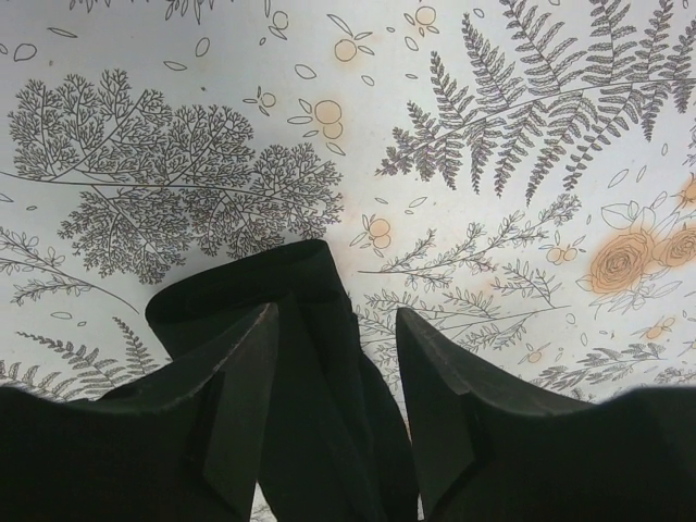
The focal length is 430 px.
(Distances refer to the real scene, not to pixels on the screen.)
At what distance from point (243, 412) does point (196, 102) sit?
121mm

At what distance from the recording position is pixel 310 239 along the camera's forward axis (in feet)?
0.66

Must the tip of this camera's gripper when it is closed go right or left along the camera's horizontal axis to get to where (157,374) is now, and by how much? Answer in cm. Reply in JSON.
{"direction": "left", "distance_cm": 3.6}

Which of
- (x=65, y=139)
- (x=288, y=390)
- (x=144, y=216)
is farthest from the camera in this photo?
(x=288, y=390)

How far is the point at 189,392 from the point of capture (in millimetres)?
73

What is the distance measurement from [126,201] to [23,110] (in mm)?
46

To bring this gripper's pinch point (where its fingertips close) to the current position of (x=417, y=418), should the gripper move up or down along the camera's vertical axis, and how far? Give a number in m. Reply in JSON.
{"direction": "down", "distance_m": 0.021}

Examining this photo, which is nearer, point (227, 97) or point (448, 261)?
point (227, 97)

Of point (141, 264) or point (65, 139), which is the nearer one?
point (65, 139)

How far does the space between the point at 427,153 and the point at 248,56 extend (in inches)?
3.39

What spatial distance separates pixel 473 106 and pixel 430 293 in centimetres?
9.7

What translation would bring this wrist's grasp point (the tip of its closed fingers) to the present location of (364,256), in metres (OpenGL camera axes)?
(0.014, 0.022, -0.064)

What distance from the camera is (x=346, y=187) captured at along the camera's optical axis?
0.19 meters

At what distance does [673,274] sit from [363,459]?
222mm

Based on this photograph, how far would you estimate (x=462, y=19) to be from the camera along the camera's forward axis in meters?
0.17

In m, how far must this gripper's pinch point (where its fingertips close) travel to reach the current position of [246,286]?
0.06

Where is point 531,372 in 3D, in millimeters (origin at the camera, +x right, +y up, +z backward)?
(128, -72, -283)

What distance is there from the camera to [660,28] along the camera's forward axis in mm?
184

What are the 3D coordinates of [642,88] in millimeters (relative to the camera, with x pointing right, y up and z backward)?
(141, 82, -197)

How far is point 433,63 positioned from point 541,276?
0.447 feet

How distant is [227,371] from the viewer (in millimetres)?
88

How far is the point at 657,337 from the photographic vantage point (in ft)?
0.95

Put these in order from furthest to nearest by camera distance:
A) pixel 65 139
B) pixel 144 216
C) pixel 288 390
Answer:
pixel 288 390
pixel 144 216
pixel 65 139

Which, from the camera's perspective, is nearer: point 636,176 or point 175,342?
point 175,342

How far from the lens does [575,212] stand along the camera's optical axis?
225mm

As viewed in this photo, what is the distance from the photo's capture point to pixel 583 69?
0.19 meters

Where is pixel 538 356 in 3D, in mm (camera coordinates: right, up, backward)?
(130, -59, -276)
